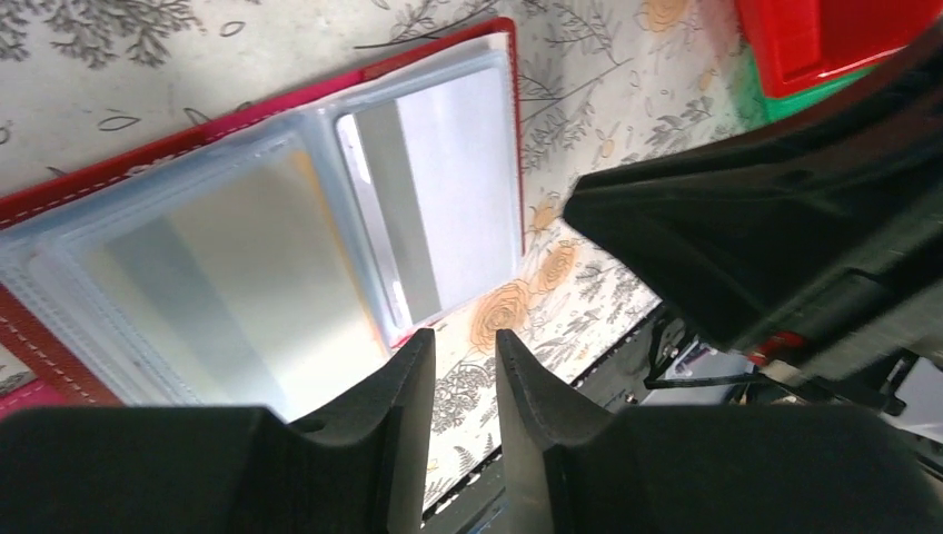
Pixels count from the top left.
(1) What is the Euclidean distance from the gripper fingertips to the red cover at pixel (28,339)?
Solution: Around 107 mm.
